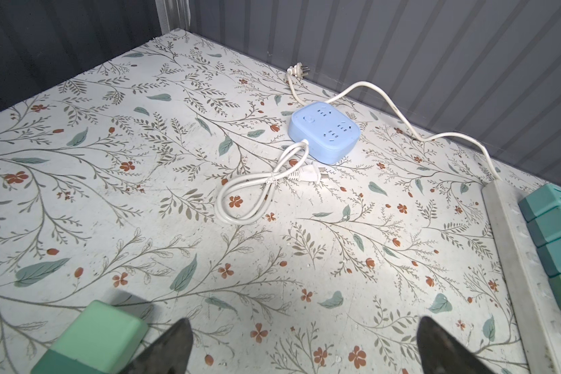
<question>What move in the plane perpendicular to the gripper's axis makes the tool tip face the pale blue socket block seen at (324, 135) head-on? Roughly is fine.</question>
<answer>Slide 0.04 m right and 0.02 m up.</answer>
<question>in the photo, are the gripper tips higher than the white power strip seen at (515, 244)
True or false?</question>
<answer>False.</answer>
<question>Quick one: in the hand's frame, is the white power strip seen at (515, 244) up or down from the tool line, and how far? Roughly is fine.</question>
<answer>It's 0.10 m down.</answer>
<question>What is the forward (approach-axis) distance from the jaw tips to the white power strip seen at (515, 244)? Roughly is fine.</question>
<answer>0.19 m.</answer>
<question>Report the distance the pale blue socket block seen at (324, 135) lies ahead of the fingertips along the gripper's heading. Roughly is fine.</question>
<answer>About 0.28 m along the axis.</answer>
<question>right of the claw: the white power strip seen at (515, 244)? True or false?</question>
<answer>True</answer>
